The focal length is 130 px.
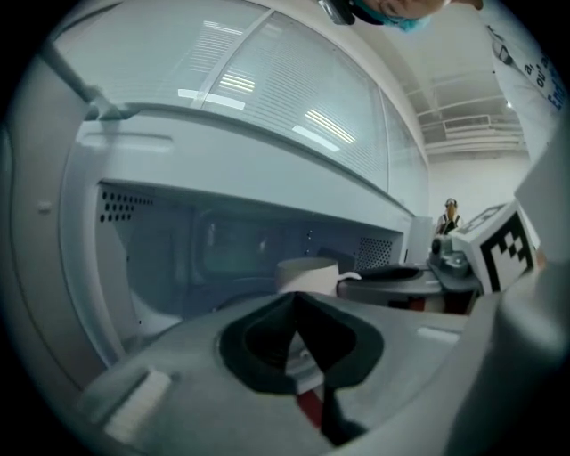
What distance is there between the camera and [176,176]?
0.184ft

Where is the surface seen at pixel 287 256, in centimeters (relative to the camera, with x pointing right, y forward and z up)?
(0.1, 38.2, -8.5)

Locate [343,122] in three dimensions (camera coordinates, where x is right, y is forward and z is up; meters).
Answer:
(0.303, 0.581, 0.565)

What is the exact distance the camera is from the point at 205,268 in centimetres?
28.0

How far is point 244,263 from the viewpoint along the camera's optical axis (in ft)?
1.087

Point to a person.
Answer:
[451, 215]

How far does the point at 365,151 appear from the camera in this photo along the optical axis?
0.686 metres

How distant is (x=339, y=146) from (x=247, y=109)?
0.446m

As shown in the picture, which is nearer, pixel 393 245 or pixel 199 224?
pixel 393 245

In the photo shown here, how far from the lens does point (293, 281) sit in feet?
0.455

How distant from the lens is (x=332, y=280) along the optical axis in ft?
0.458

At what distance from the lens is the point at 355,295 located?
0.114 metres

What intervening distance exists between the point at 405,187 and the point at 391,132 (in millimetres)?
580

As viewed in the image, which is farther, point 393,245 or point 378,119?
point 378,119

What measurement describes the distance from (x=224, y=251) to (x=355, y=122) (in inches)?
37.55

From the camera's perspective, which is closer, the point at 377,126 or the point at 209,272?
the point at 209,272

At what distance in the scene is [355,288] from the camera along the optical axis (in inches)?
4.53

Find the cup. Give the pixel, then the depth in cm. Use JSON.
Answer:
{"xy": [306, 272], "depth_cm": 13.6}

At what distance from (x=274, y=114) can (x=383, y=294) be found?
0.578 meters
